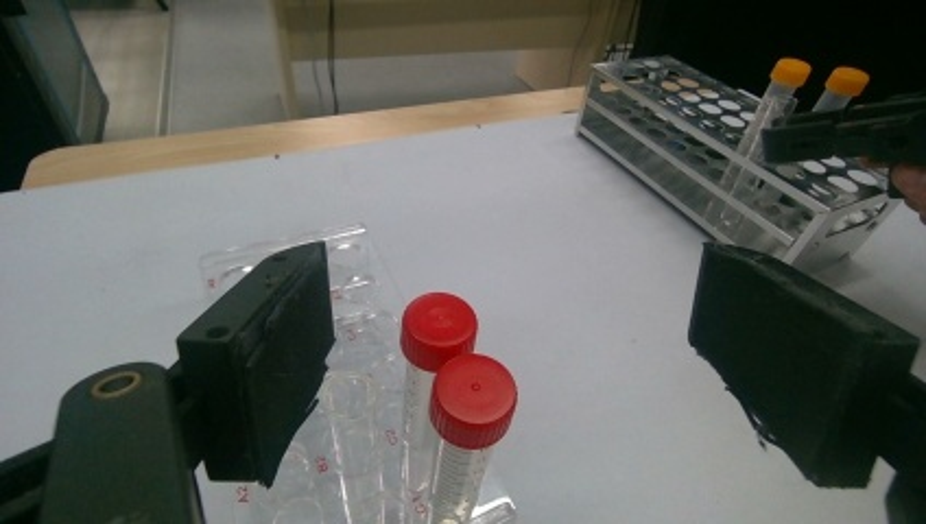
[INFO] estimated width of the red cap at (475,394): 2.0 cm
